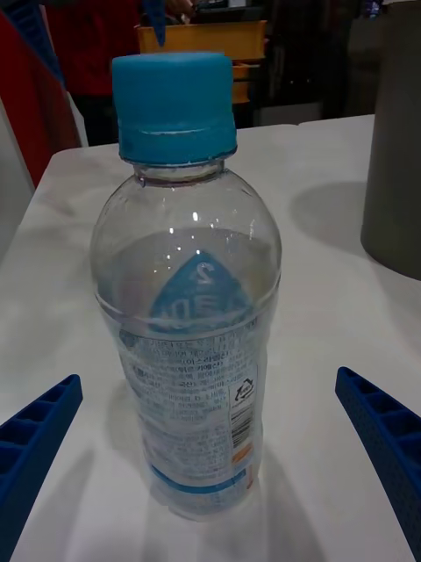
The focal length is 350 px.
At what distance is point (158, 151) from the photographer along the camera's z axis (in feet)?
0.281

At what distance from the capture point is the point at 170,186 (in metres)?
0.093

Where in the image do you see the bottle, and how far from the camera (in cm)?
[187,290], 9.6 cm

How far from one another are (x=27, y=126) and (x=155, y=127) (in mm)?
1131

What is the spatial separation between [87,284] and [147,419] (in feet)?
0.865

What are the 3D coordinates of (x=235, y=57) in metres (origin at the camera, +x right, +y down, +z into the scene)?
(0.106, -0.839, 1.266)

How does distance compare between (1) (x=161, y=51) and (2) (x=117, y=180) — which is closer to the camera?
(2) (x=117, y=180)

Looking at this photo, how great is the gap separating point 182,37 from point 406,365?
1.329m

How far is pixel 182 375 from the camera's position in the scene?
11.2 cm

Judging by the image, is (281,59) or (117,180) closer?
(117,180)

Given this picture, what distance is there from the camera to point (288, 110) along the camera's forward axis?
137.3 cm

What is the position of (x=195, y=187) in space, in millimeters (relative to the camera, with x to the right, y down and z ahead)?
(-3, -26, 94)

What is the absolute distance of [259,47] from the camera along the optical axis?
126.7 centimetres

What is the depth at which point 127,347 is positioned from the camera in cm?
11.3

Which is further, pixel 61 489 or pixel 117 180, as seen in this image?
pixel 117 180

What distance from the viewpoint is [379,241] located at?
36.6 cm

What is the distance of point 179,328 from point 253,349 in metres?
0.031

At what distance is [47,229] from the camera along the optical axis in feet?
1.563
